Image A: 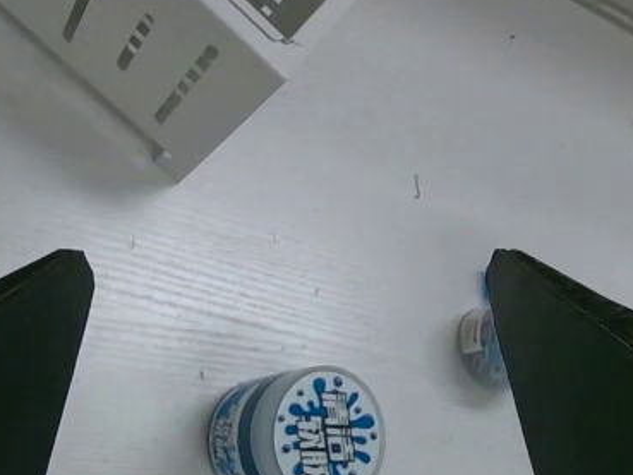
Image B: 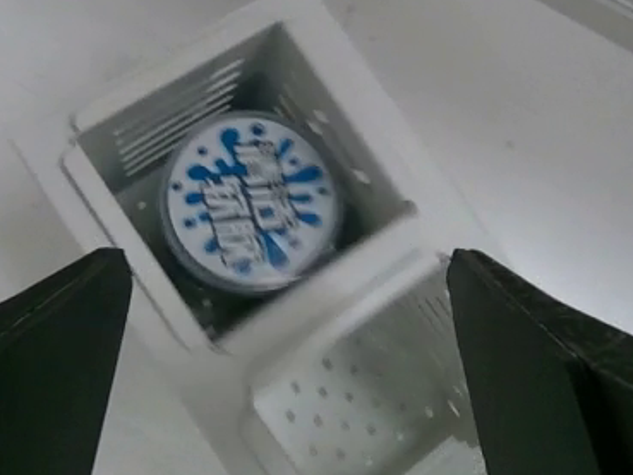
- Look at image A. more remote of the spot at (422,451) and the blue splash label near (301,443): the spot at (422,451)
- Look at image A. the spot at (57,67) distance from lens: 14.4 in
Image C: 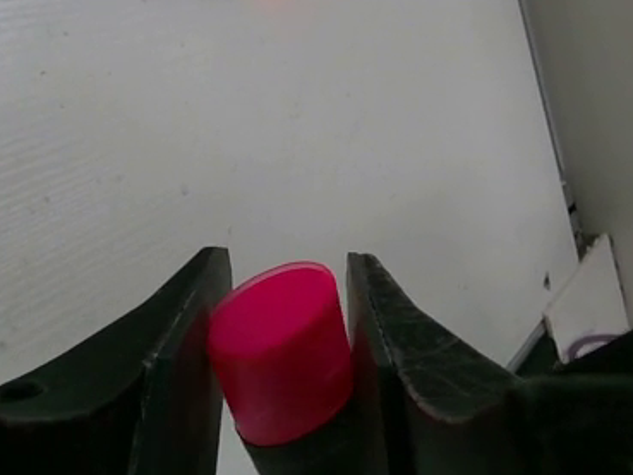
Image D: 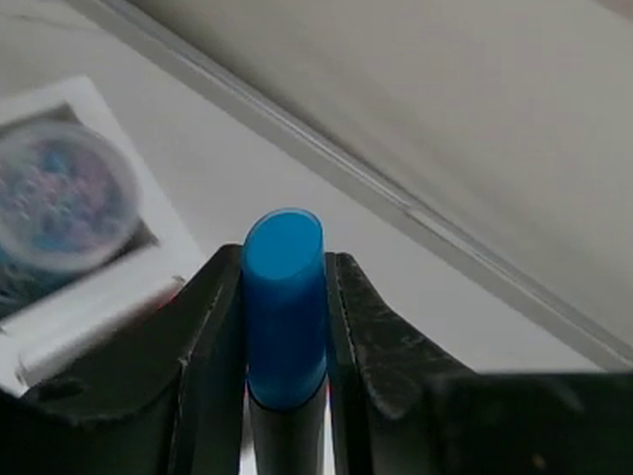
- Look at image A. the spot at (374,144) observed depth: 18.6 in
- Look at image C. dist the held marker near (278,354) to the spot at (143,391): 1.7 in
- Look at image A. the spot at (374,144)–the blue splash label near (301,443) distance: 9.3 in
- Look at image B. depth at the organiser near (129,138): 8.6 in
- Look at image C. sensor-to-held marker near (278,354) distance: 4.6 in
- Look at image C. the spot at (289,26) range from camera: 14.8 in
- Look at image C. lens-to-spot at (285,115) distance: 14.6 in
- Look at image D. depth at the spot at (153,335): 3.8 in
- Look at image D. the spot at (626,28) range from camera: 14.9 in
